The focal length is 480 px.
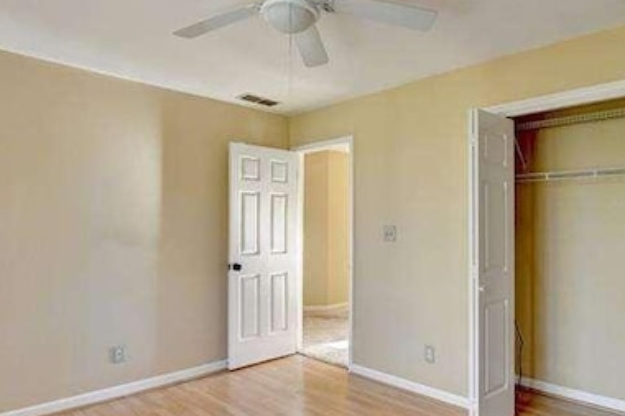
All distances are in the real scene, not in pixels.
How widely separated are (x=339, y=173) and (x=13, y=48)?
16.2ft

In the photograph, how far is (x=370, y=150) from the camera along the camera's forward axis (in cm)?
422

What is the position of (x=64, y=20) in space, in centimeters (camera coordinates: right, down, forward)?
(-137, -105, 287)

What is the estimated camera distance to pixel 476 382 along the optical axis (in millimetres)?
2870

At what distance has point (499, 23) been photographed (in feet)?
8.98

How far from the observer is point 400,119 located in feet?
13.0

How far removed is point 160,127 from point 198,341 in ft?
6.10

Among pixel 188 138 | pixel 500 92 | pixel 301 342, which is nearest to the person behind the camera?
pixel 500 92

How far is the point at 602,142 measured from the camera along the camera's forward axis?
3.31 m

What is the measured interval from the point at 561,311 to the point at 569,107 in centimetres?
151

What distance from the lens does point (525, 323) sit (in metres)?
3.68

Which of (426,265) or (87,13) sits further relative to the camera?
(426,265)

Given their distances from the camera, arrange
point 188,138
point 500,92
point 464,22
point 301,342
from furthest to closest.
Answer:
point 301,342 > point 188,138 > point 500,92 > point 464,22

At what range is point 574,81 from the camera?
2863 millimetres

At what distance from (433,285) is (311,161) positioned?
4091 mm

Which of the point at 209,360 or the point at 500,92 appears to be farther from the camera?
the point at 209,360

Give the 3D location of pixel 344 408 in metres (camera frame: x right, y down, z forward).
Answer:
(0.24, 1.46, 3.45)

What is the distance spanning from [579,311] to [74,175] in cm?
384

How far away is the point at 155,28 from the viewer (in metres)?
2.95

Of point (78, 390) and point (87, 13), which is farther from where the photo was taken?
point (78, 390)

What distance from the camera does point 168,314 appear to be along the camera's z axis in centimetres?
413

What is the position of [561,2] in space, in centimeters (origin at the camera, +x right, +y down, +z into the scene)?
(131, -108, 244)

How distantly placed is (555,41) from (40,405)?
4198 mm
